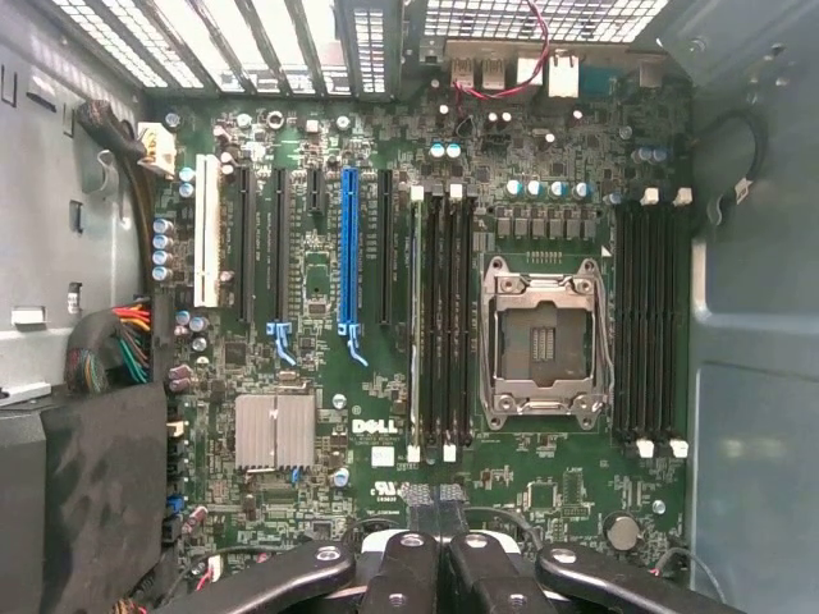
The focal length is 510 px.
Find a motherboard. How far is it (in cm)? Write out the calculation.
Position in the image: (416, 287)
Endpoints: (176, 311), (686, 318)
Size in the image = √((686 − 176)² + (318 − 311)²) = 510 px
Actual size ≈ 31.1 cm
Depth = focal length × actual size ÷ size in the image = 510 × 31.1 ÷ 510 = 31.1 cm
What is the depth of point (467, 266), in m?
0.304
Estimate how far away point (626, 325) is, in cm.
30.7
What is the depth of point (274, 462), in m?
0.294
